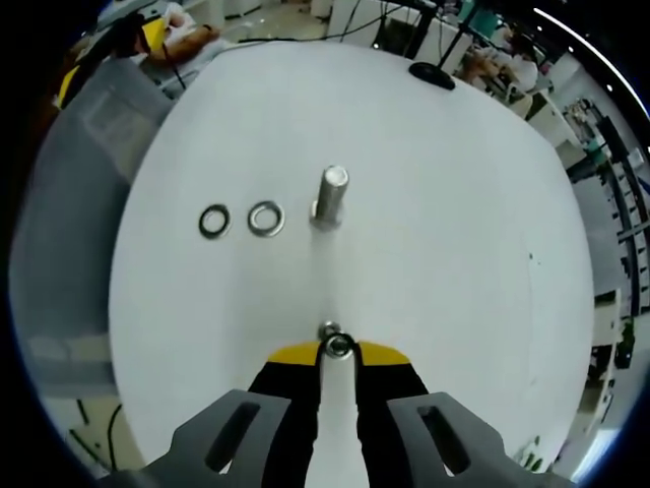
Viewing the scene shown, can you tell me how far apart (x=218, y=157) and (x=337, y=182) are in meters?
0.16

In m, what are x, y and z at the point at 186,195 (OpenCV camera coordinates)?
(-0.154, -0.057, 0.187)

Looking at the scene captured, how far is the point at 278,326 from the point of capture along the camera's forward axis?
6.70 inches

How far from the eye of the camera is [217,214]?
187 mm

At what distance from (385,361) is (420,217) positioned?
170mm

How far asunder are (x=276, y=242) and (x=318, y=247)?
0.123ft

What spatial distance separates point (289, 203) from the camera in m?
0.20

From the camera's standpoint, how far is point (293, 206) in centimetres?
19.9

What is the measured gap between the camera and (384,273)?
19.5 cm

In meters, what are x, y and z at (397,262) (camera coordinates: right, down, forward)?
(0.063, 0.013, 0.199)

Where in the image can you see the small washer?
[337,347]

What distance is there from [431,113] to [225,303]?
1.268 ft

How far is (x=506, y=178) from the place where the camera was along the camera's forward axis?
0.887 feet

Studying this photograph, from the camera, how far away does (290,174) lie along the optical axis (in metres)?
0.21

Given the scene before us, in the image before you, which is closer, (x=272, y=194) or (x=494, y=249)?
(x=272, y=194)

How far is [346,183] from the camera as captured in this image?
0.14 meters

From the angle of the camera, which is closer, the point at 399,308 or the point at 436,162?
the point at 399,308

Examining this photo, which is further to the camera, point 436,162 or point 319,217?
point 436,162
